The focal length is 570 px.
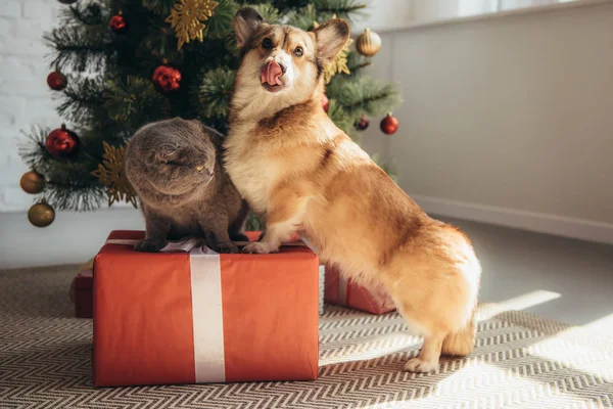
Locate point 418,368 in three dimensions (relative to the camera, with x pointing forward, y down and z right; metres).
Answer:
(1.33, 0.38, 0.26)

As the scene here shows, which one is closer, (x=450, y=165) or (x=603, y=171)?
(x=603, y=171)

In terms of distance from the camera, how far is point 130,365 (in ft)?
3.95

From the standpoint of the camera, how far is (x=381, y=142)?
4.00 meters

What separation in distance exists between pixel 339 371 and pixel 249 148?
56 cm

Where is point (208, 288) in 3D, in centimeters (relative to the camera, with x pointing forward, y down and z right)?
(120, 18, -20)

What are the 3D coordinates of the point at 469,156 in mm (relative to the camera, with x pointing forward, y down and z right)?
(3406, -282, 969)

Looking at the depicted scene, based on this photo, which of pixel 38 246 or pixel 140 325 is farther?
pixel 38 246

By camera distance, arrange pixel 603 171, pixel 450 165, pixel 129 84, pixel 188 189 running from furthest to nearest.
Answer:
1. pixel 450 165
2. pixel 603 171
3. pixel 129 84
4. pixel 188 189

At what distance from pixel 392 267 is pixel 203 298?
1.38 ft

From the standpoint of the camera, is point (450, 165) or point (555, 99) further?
point (450, 165)

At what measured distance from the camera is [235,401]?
116cm

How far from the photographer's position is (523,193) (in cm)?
313

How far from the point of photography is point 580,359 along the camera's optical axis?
1.44 m

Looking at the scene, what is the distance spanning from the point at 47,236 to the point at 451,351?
2.09m

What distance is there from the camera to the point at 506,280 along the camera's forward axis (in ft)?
7.25

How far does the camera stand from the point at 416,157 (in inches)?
149

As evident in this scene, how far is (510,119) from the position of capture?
3146 mm

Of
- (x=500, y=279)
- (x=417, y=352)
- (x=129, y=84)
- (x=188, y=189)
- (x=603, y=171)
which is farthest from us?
(x=603, y=171)

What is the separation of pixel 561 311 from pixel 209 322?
122 centimetres

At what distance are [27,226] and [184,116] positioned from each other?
158 centimetres

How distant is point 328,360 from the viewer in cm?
141

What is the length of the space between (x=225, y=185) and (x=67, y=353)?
1.88 ft
